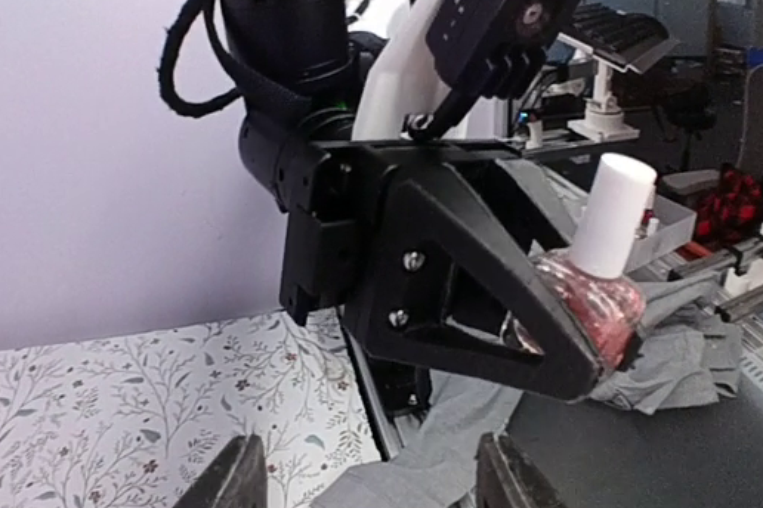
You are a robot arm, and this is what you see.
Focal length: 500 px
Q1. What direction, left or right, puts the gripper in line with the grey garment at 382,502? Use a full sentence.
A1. Relative to the end effector, the grey garment at 382,502 falls on the right.

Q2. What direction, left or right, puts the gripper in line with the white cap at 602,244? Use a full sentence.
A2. Relative to the end effector, the white cap at 602,244 falls on the right.

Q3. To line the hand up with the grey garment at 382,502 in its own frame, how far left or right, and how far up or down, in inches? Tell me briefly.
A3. Move 0.4 inches to the right and 12.6 inches down.

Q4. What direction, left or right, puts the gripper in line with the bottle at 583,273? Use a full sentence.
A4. Relative to the end effector, the bottle at 583,273 falls on the right.

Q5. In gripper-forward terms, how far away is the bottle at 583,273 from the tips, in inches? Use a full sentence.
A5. The axial distance from the jaws to the bottle at 583,273 is 1.6 inches.

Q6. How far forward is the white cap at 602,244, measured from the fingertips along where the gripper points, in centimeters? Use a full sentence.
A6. Projected onto the approach axis, the distance from the fingertips to the white cap at 602,244 comes to 4.0 centimeters.

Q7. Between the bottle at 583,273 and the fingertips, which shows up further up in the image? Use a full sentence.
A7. In the image, the bottle at 583,273 appears further up.

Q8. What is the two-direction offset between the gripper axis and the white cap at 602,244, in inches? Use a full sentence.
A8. Move the gripper 2.3 inches to the right and 1.1 inches up.

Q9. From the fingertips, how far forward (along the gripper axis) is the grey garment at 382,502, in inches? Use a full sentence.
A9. In the gripper's forward direction, the gap from the tips to the grey garment at 382,502 measures 7.1 inches.

